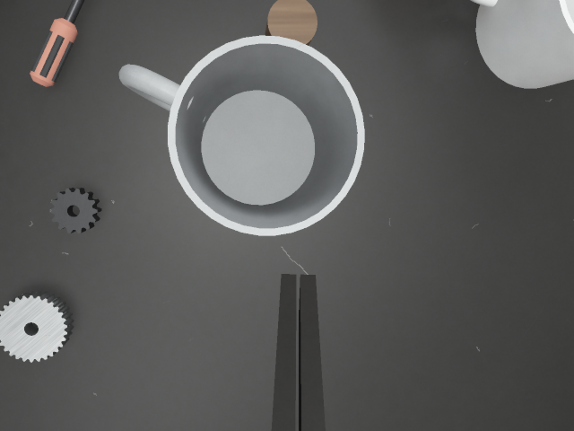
**Checking alignment with the gear at <24, 331>: does the arm go left or right?**
left

**up or down, end-effector frame, gripper line to the cylinder, how far
I need it in centimetres. Just the number. Use signs: + is down.**
-6.2

**What left-right shift would put the TCP in line with the gear at <67, 213>? I need it in centimetres. Just the number. Use signs: + is right.**
-14.4

